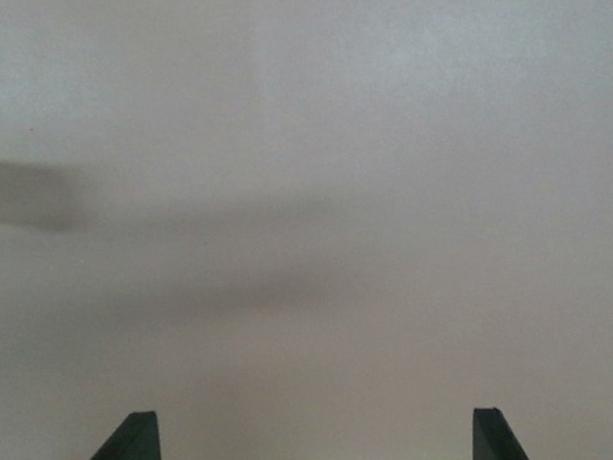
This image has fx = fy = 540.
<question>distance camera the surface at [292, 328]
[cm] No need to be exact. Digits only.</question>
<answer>70</answer>
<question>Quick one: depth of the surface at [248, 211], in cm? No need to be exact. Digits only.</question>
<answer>67</answer>
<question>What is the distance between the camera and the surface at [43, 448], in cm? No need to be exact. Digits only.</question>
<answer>77</answer>
